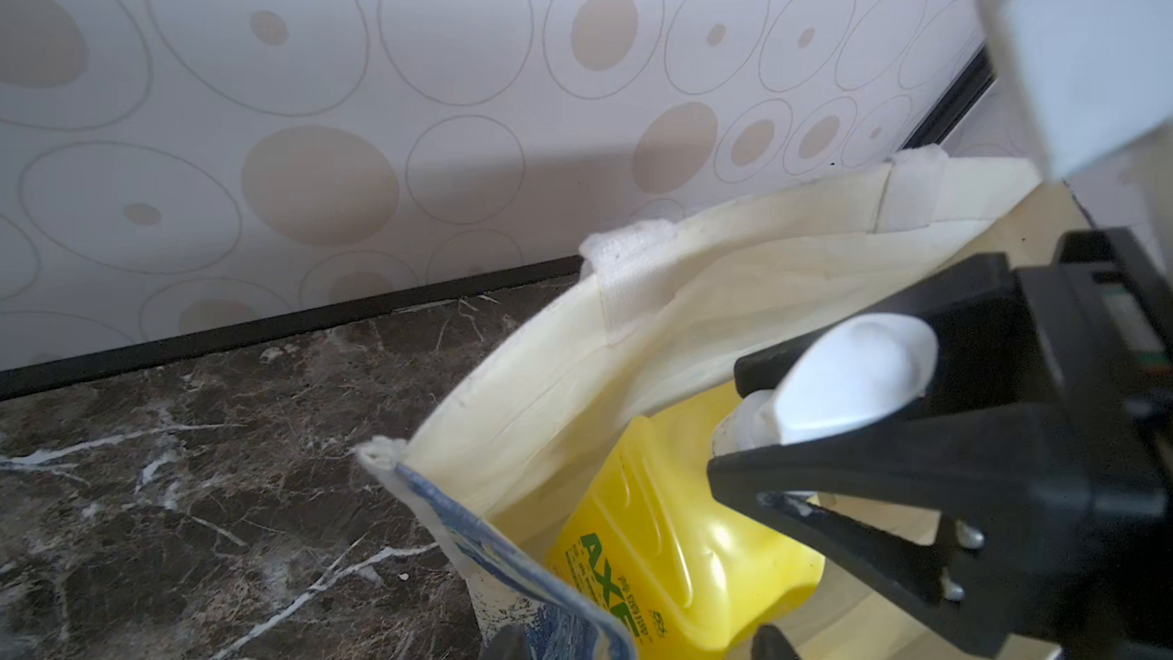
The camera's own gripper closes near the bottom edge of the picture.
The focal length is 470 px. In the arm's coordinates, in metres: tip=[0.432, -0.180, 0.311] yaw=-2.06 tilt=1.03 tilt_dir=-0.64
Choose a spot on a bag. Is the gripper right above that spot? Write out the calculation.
Bag: at (531, 451)
Where the gripper would land: (621, 654)
Offset right in the picture ≈ -0.025 m
Offset up in the picture ≈ 0.065 m
Picture right, in the arm's axes = (cos(yaw), sin(yaw)) = (cos(-2.06), sin(-2.06)) = (-0.470, -0.883)
Picture up, in the arm's axes = (-sin(yaw), cos(yaw)) = (0.883, -0.470)
Move = offset right × picture right + offset up × picture up = -0.025 × (-0.470, -0.883) + 0.065 × (0.883, -0.470) = (0.069, -0.008) m
New position = tip + move = (0.432, -0.180) + (0.069, -0.008) = (0.501, -0.188) m
Distance to move = √(0.069² + (-0.008)²) = 0.069 m
Lined up (within 0.02 m)? 0.069 ≥ 0.02, so no
